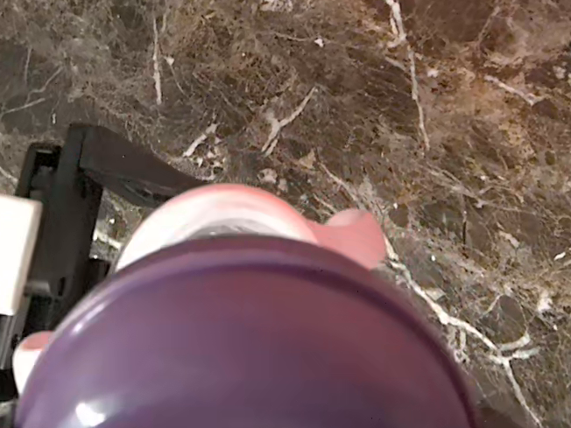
Prompt: Give an estimate of the distance between point (540, 232) and point (186, 121). (Unit: cm)
Response: 29.9 centimetres.

Prompt: Need depth of point (186, 121) from the camera. (Unit: cm)
Response: 52.5 centimetres.

Prompt: What's the as-the-crow-flies distance from point (146, 318) to point (530, 37), in cm?
Response: 49.3 centimetres.

Prompt: So how far away from us is point (306, 417) in this picture, in cm?
Response: 7.2 centimetres.

Prompt: I'd like the distance from the camera to point (530, 37). (Unit: cm)
Response: 48.9 centimetres.

